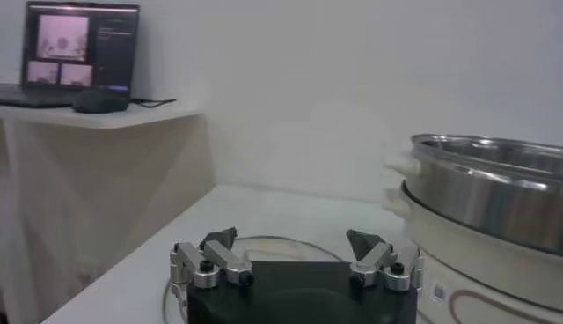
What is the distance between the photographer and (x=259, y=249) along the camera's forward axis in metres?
0.525

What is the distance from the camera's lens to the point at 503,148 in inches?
18.54

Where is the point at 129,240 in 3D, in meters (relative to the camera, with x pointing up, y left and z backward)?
(-0.257, 0.510, -0.956)

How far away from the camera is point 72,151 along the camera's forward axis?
0.931 meters

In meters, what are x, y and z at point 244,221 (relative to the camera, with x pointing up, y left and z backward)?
(-0.125, 0.082, -0.624)

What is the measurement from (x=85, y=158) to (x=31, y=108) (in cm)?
44.3

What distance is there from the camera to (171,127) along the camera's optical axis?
84.4 centimetres

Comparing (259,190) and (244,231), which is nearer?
(244,231)

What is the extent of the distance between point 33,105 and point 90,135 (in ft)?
1.297

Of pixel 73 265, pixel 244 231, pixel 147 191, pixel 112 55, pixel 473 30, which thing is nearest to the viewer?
pixel 244 231

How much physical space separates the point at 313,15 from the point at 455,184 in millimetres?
559

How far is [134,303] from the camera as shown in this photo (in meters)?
0.389

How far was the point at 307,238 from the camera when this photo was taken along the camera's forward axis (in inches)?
22.39

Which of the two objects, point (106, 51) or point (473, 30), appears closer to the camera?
point (473, 30)

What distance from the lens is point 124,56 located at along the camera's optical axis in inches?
30.37

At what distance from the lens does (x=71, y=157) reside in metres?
0.937

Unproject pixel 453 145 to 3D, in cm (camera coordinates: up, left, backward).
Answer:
(3.0, -28.9, -48.7)

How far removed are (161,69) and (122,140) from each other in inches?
10.05

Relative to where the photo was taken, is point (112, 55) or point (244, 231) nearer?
point (244, 231)

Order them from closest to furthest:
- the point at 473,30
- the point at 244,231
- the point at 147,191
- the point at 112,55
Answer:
1. the point at 244,231
2. the point at 473,30
3. the point at 112,55
4. the point at 147,191

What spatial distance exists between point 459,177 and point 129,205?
0.928 metres

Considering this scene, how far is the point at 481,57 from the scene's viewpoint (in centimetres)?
65.8

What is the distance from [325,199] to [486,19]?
553 mm
